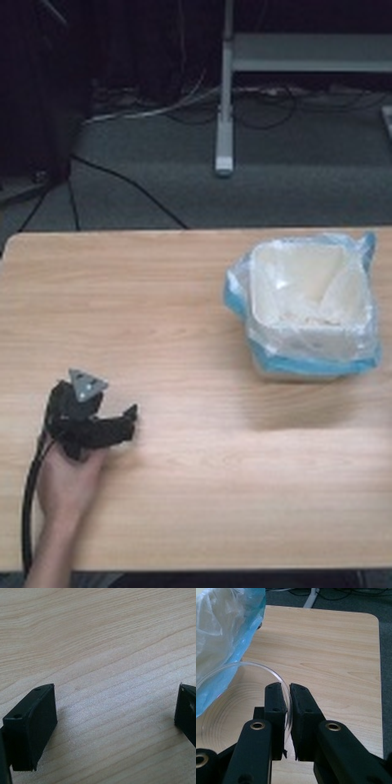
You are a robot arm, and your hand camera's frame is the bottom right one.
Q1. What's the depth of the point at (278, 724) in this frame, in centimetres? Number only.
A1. 7.9

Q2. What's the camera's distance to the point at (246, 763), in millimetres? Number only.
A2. 51

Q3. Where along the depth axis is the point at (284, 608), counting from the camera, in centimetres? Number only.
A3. 40.6

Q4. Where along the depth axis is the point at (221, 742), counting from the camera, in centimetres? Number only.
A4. 21.5

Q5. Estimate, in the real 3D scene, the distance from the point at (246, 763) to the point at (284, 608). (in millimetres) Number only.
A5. 407

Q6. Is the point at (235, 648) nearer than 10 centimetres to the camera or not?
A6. Nope

